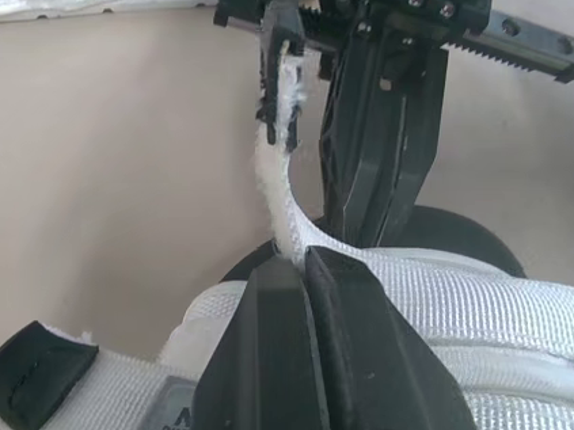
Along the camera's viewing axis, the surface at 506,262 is seven inches out.
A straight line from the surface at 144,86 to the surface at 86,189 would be three inches long.
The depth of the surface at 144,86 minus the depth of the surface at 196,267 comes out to three inches.
